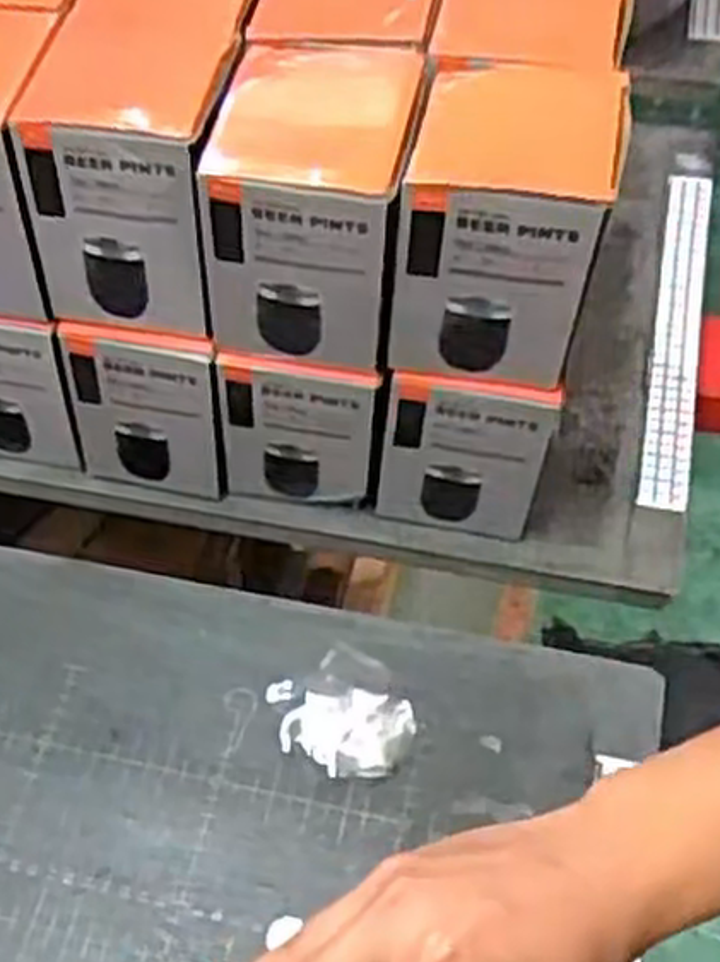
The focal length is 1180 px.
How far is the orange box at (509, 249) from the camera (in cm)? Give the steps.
Edges: (506, 66), (509, 384)
Real span ≈ 15.5 cm
Apparent span = √((509 − 506)² + (384 − 66)²) = 318 px
Depth = focal length × real span ÷ apparent span = 1180 × 15.5 ÷ 318 = 57.5 cm
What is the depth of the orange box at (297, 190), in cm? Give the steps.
Edges: (334, 46), (280, 359)
Real span ≈ 15.8 cm
Apparent span = √((334 − 280)² + (359 − 46)²) = 318 px
Depth = focal length × real span ÷ apparent span = 1180 × 15.8 ÷ 318 = 58.6 cm
